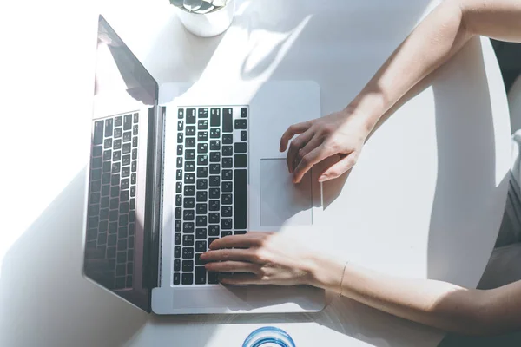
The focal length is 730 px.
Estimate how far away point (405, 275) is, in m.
1.084
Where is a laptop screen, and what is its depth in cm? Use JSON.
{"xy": [117, 213], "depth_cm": 103.1}
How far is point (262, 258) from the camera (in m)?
1.068
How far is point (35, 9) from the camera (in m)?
1.172
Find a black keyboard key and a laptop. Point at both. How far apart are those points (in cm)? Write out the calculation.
Black keyboard key: at (240, 199), depth ≈ 110.1 cm
Laptop: at (189, 185), depth ≈ 110.8 cm
Difference across the image ≈ 8.0 cm
Depth difference = 110.8 - 110.1 = 0.7 cm
Straight-line distance = sqrt(difference across the image^2 + depth difference^2) = sqrt(8.0^2 + 0.7^2) = 8.0 cm
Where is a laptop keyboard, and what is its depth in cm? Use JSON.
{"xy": [207, 186], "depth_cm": 110.7}
